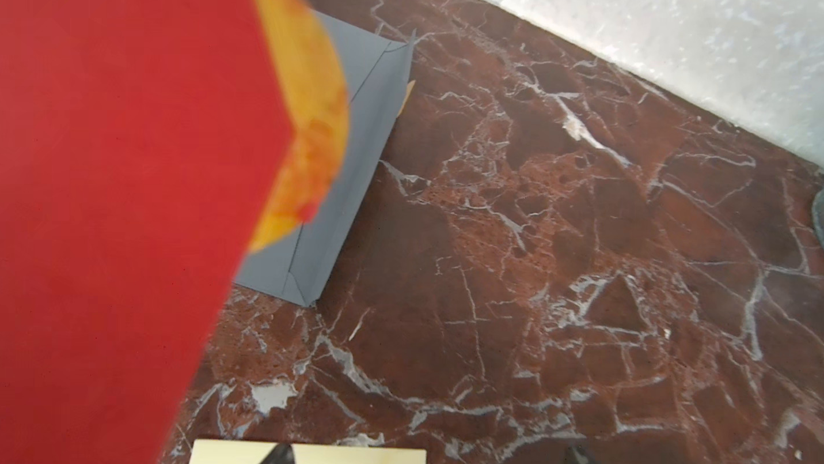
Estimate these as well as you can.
How far forward along the tool axis does the dark grey paper envelope sit relative to the gripper's fingertips, in inches? Roughly is fine. Leave out the unit.
Answer:
5
How far do I need to slide sideways to line up with the dark grey paper envelope, in inches? Roughly is fine. Leave out the unit. Count right as positive.
Answer:
-3
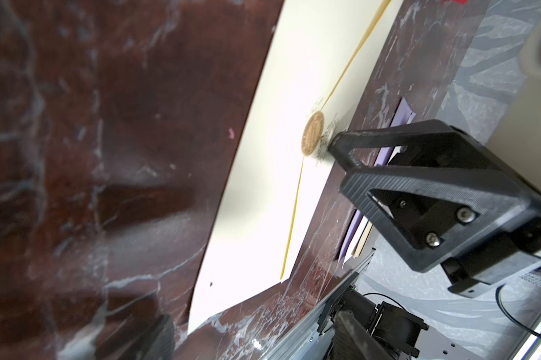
How far forward along the tool axis does the gold seal sit relative to the gripper's fingertips, in inches? Roughly is fine. Leave out the unit.
Answer:
3
